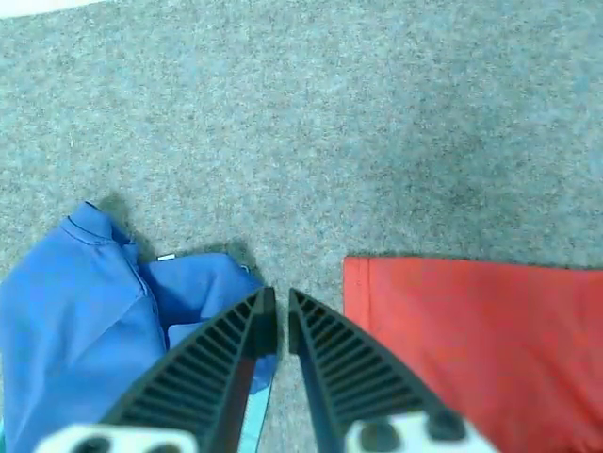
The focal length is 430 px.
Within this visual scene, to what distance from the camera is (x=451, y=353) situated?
0.269 metres

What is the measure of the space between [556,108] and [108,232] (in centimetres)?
30.1

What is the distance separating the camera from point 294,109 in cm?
28.1

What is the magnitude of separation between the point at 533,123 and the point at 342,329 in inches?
9.14

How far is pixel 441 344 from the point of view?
0.271 meters

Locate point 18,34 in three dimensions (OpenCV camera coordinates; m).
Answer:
(-0.196, -0.133, 0.304)

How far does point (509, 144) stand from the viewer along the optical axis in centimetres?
27.2

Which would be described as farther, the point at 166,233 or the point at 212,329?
the point at 166,233

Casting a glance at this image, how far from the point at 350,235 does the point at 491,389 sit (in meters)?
0.126

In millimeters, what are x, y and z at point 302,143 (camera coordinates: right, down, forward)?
(6, -51, 280)

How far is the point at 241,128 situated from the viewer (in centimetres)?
28.4

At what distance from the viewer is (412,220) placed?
278mm

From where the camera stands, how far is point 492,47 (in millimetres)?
272

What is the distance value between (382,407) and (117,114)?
10.91 inches

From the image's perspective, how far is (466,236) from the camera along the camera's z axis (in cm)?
27.6

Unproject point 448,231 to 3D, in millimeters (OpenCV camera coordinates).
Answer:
(99, 6, 277)

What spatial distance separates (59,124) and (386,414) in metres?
0.303

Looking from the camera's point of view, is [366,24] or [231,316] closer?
[231,316]

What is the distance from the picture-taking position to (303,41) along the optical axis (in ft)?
0.917

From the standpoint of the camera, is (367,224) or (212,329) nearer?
(212,329)

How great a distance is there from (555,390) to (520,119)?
0.168m
